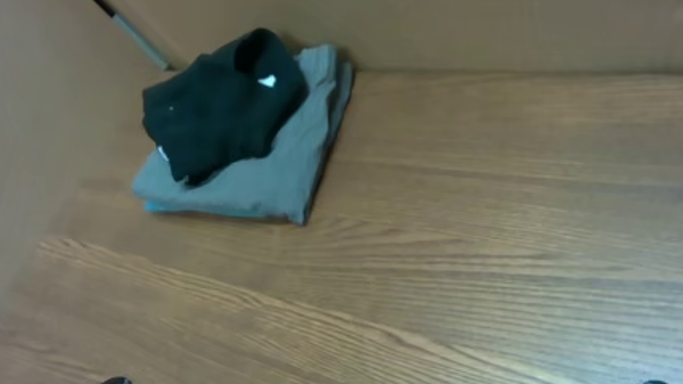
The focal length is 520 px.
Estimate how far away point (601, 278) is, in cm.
51.5
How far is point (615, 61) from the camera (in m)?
0.62
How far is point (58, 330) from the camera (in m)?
0.77
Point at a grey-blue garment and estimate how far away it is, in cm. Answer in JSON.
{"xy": [263, 187], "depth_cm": 67.7}
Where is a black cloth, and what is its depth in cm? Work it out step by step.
Location: (217, 115)
Edges: (161, 147), (299, 67)
Apparent size = sqrt((299 - 161)^2 + (147 - 67)^2) = 160 px
True size: about 21.8 cm
Depth = focal length * true size / apparent size = 520 * 21.8 / 160 = 70.8 cm
